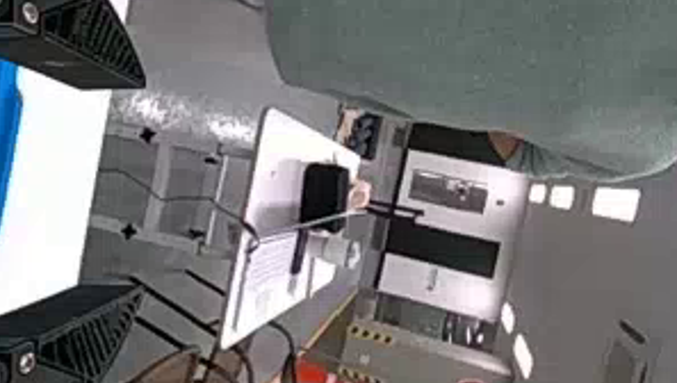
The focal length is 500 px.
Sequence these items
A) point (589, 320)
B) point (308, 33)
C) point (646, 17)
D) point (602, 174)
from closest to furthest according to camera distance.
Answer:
1. point (646, 17)
2. point (308, 33)
3. point (602, 174)
4. point (589, 320)

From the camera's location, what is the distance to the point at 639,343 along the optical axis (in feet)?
12.283

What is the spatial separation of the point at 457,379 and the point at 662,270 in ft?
12.805

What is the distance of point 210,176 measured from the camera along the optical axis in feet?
7.966

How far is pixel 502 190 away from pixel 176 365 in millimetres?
8669

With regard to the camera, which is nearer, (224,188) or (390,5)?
(390,5)

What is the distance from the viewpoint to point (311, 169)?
60.18 inches

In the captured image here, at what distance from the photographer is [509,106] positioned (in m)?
0.756

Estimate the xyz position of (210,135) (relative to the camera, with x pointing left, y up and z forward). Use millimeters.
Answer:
(626, 274, 2378)

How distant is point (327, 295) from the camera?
6238 millimetres

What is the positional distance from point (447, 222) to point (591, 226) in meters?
4.134

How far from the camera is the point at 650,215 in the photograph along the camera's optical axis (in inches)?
161.51

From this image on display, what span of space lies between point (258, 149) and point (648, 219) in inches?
157.72

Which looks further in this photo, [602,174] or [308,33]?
[602,174]

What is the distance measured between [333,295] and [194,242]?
5.442 m

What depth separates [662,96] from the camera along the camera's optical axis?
0.698 metres

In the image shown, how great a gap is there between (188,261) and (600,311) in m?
3.918

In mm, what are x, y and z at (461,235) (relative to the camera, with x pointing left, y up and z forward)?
(-2303, -837, 9467)

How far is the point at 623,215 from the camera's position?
459.4 centimetres

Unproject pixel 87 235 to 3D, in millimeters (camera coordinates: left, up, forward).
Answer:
(871, -154, 1660)

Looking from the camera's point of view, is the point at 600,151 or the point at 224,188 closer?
the point at 600,151

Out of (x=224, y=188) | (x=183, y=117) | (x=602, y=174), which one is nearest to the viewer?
(x=602, y=174)

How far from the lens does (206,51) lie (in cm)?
89.7
